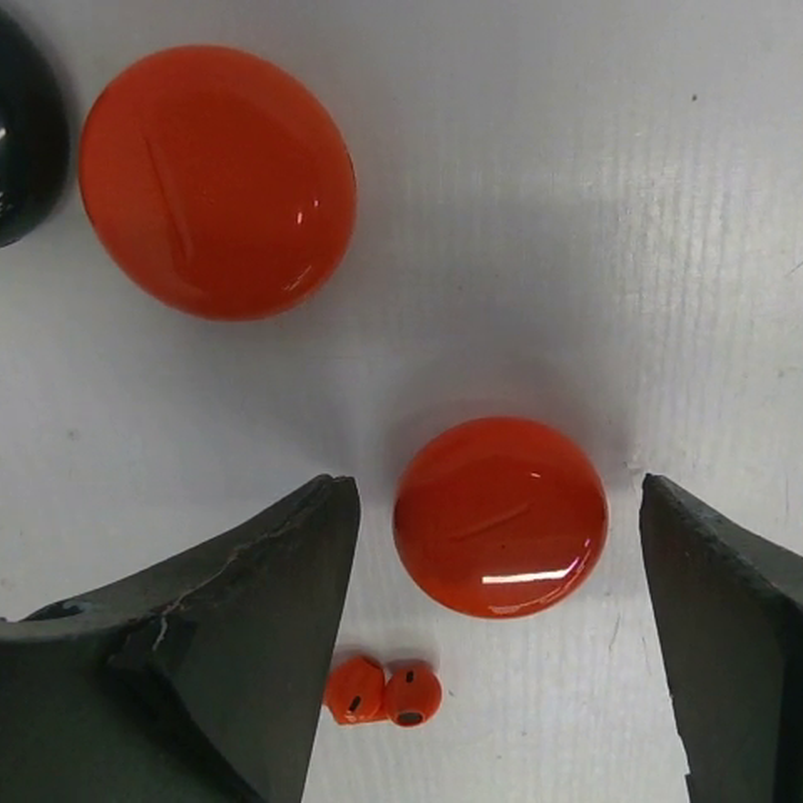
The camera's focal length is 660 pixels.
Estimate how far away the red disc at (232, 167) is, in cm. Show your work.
True size: about 4.8 cm
Endpoints: (127, 273), (308, 92)
Size in pixels = sqrt((308 - 127)^2 + (273 - 92)^2) = 256 px
Depth = focal length * true size / size in pixels = 660 * 4.8 / 256 = 12.4 cm
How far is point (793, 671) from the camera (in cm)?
6.8
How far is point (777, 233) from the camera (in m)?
0.14
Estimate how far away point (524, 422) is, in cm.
14.6
